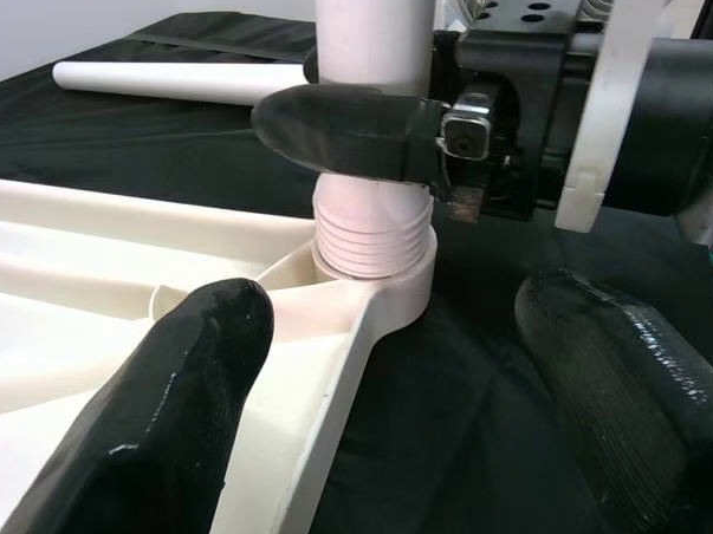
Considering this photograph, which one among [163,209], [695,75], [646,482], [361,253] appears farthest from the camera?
[163,209]

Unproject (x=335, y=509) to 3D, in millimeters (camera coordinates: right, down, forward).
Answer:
(-7, 83, 163)

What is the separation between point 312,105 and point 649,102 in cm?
8.6

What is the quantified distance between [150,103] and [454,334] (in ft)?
1.17

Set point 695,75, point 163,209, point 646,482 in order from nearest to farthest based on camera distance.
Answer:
1. point 646,482
2. point 695,75
3. point 163,209

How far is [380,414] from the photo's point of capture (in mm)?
188

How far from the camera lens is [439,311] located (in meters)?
0.22

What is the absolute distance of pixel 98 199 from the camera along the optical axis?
254 mm

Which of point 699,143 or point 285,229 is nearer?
point 699,143

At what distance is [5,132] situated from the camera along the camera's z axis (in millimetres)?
402

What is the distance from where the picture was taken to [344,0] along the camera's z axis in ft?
0.42

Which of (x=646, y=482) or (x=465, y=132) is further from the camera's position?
(x=465, y=132)

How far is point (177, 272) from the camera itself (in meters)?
0.24

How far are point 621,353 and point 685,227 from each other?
8.3 centimetres

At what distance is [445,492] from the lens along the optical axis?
165 mm

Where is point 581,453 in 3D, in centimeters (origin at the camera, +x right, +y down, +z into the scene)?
(3.5, 2.9, 7.3)

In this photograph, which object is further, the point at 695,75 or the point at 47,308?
the point at 47,308

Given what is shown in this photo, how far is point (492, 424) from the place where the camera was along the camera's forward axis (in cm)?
18.3

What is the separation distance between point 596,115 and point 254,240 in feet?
0.55

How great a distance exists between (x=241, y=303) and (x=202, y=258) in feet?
0.56

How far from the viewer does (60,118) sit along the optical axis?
0.41 metres

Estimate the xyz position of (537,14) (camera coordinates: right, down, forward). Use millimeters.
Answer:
(44, -61, 112)

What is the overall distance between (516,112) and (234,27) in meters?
0.58
